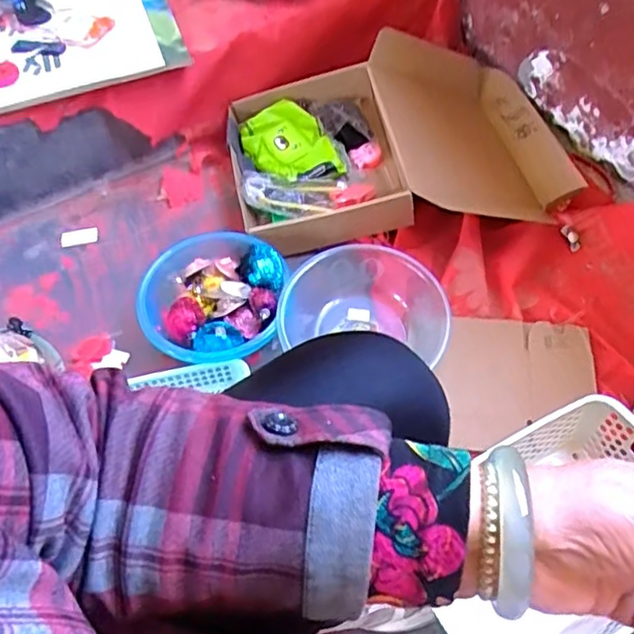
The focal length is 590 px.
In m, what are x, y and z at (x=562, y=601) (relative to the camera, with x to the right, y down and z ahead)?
(0.108, 0.125, 0.262)

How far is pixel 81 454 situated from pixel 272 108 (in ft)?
3.019

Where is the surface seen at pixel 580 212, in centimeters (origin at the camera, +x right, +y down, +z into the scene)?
(43.9, -17.4, 99.2)

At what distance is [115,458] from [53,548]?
0.147ft

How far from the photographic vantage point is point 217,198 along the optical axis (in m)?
1.046

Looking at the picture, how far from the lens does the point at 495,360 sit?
0.846 meters

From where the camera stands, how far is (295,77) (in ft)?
3.637

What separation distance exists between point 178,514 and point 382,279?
26.65 inches

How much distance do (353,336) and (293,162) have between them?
666mm

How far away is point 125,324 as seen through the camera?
100.6 cm

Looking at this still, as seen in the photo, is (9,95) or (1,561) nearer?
(1,561)

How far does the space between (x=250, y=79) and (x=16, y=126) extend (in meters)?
0.395

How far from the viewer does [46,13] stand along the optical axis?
41.78 inches

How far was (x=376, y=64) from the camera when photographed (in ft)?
3.408

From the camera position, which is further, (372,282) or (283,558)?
(372,282)

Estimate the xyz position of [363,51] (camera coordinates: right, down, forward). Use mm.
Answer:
(87, -497, 1116)

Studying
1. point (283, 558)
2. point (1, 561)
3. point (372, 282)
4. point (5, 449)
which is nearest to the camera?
point (1, 561)

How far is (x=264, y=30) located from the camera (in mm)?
971

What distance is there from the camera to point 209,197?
105.3cm

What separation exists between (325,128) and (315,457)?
840 mm

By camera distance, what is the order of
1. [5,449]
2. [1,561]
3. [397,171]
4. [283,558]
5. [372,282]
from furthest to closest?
[397,171], [372,282], [283,558], [5,449], [1,561]

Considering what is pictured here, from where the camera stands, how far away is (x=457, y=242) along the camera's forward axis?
36.89 inches
